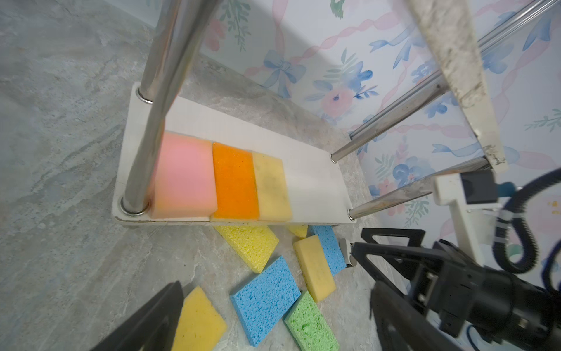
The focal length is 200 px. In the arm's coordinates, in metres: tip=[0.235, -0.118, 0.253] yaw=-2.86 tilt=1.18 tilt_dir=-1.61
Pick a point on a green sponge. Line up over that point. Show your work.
Green sponge: at (304, 321)
Going straight down, the gripper lands at: (164, 310)
Error right in the image: about 0.232 m
Error up in the image: about -0.009 m
Image right, in the arm's axes = (cos(yaw), sin(yaw)) = (cos(-2.86), sin(-2.86)) = (-0.961, -0.278)
Image up, in the arm's axes = (-sin(yaw), cos(yaw)) = (0.278, -0.961)
Move = error right * image right + error up * image up = 0.232 * (-0.961, -0.278) + (-0.009) * (0.278, -0.961) = (-0.225, -0.056) m
New position = tip + move = (0.235, -0.118) + (-0.225, -0.056) = (0.010, -0.174) m
Length of the move = sqrt((-0.225)^2 + (-0.056)^2) = 0.232 m
Lined up already (within 0.02 m)? 0.232 >= 0.02, so no
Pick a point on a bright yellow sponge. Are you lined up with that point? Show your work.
Bright yellow sponge: at (201, 327)
Going straight down, the gripper lands at: (164, 310)
Error right in the image: about 0.044 m
Error up in the image: about -0.016 m
Image right, in the arm's axes = (cos(yaw), sin(yaw)) = (cos(-2.86), sin(-2.86)) = (-0.961, -0.278)
Image up, in the arm's axes = (-sin(yaw), cos(yaw)) = (0.278, -0.961)
Move = error right * image right + error up * image up = 0.044 * (-0.961, -0.278) + (-0.016) * (0.278, -0.961) = (-0.047, 0.003) m
New position = tip + move = (0.235, -0.118) + (-0.047, 0.003) = (0.188, -0.115) m
Length of the move = sqrt((-0.047)^2 + 0.003^2) = 0.047 m
Lined up (within 0.02 m)? 0.047 >= 0.02, so no
